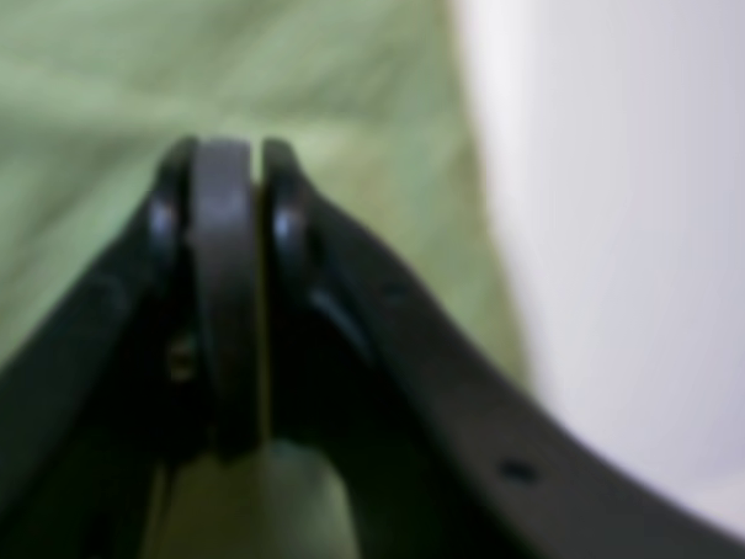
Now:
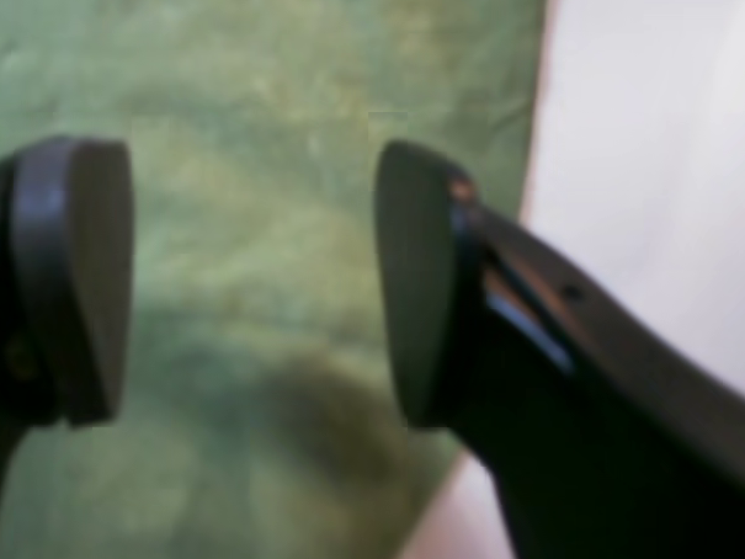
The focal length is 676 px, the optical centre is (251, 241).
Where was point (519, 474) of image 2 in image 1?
on the gripper
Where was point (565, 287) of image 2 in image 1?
on the gripper
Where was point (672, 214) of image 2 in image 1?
out of view
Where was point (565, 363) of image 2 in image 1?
on the gripper
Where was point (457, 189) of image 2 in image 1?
moved
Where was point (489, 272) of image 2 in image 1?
on the gripper
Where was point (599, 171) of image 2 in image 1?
out of view
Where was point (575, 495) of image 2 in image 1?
on the gripper
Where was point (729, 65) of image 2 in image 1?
out of view
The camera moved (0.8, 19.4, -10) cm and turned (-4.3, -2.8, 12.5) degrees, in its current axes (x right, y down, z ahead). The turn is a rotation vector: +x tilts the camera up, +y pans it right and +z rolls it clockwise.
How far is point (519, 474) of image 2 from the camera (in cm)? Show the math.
Same point in image 1: it moves with the camera, so can't triangulate
Estimated depth: about 8.1 cm
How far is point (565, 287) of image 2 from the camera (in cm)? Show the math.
Same point in image 1: it moves with the camera, so can't triangulate
Estimated depth: about 7.9 cm
